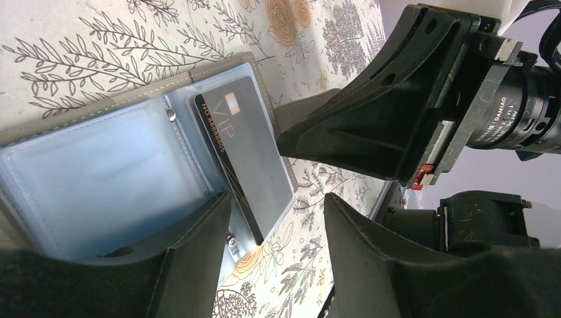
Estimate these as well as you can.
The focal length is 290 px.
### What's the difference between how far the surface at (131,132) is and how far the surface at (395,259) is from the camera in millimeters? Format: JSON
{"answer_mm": 49}

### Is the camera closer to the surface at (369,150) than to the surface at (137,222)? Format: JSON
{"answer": false}

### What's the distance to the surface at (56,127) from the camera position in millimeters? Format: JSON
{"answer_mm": 96}

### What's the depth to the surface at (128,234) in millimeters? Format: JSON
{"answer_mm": 109}

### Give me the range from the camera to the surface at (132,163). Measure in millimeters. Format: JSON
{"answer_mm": 113}

